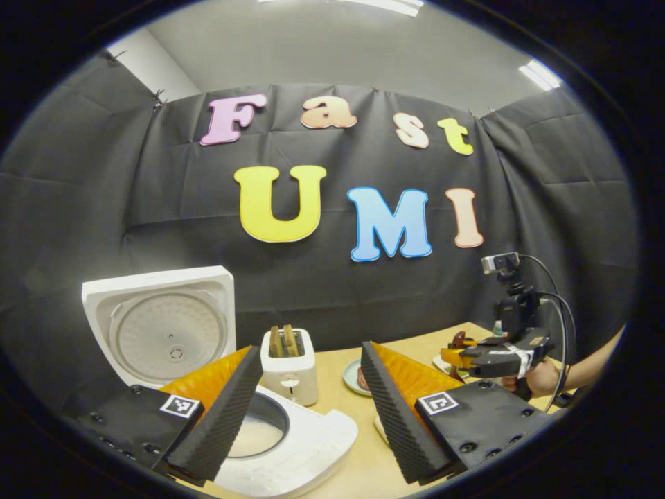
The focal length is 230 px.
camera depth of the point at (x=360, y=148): 0.846 m
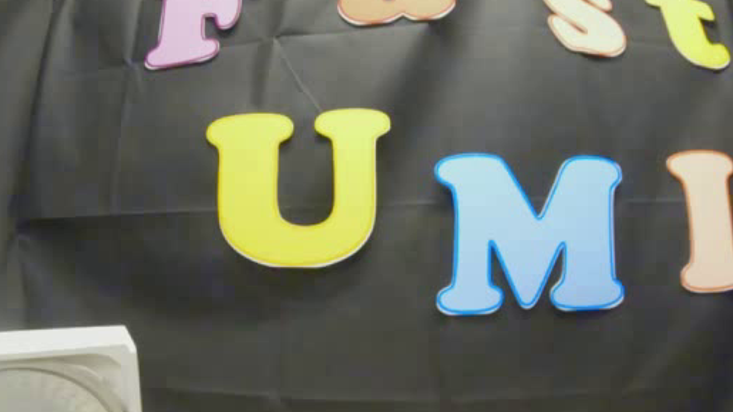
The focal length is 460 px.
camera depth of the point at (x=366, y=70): 0.871 m
